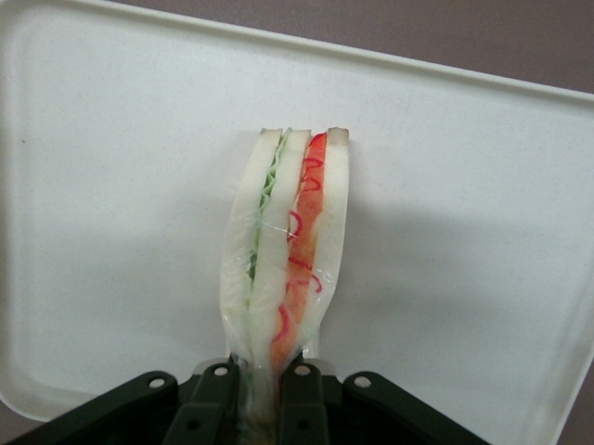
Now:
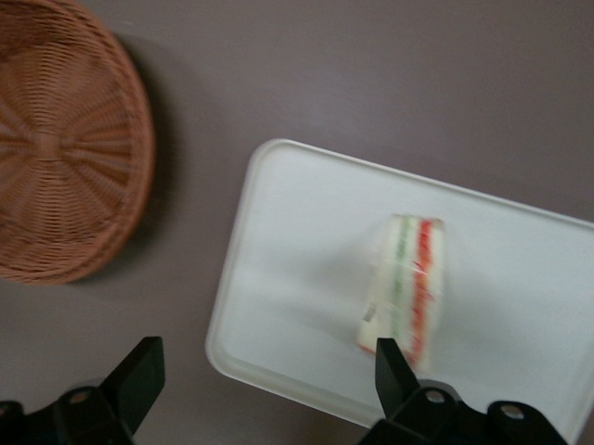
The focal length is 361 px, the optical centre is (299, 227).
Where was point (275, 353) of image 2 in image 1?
[110, 370]
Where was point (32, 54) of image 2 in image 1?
out of view
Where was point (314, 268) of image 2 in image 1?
[141, 227]
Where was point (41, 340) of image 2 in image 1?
out of view
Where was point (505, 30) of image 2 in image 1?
out of view
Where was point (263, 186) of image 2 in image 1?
[18, 91]
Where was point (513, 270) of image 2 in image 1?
[462, 189]
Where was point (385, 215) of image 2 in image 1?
[243, 120]
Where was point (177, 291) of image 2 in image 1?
out of view
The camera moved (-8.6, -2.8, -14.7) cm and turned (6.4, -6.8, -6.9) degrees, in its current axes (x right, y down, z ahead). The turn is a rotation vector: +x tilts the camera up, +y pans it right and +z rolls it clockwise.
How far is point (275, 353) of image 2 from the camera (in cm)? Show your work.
Same point in image 1: (110, 370)
Lens distortion: small
Corrected for the turn = (110, 370) rotated by (-6.4, 6.8, 6.9) degrees = (137, 388)
Shift in x = 137 - 275 = -138 px
Pixels from centre = 137 - 299 = -162 px
Depth = (focal length * move right - pixels from centre * move ahead) / shift = (361 * (-8.6) - (-162) * (-14.7)) / (-138) = (-3104.6 - 2381.4) / (-138) = -5486 / (-138) = 39.8 cm
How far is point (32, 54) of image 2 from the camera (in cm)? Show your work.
Same point in image 1: out of view, so can't triangulate
Depth by eye ~ 38.7 cm
